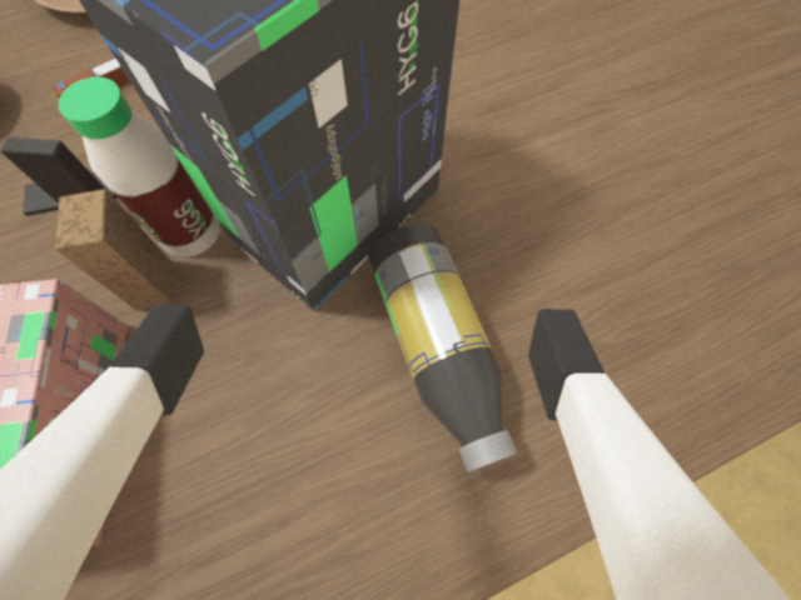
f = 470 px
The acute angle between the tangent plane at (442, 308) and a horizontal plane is 5 degrees.
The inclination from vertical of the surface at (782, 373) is 90 degrees.
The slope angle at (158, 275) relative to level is 90 degrees.
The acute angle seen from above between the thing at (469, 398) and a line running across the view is 71 degrees.
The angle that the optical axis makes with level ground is 66 degrees.
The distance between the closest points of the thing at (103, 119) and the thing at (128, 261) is 0.5 cm.
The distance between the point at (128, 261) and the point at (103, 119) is 8.0 cm.
